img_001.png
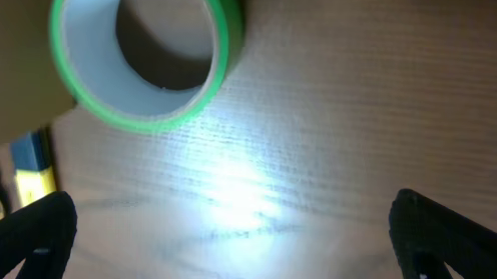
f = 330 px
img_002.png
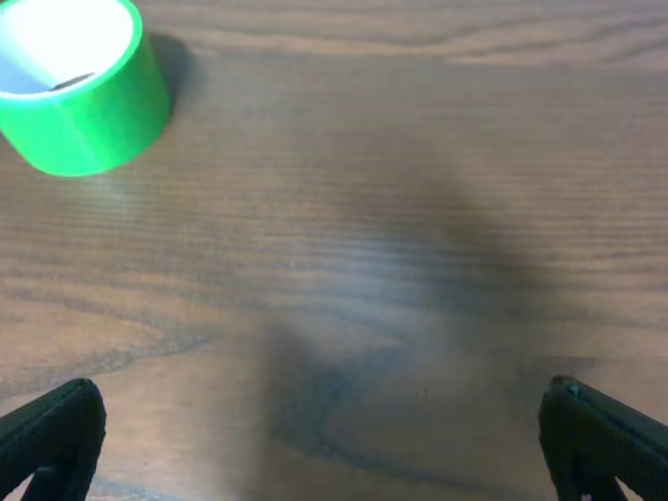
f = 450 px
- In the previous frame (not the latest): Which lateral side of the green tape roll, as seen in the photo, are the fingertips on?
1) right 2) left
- 1)
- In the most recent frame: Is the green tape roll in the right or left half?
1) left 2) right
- 1)
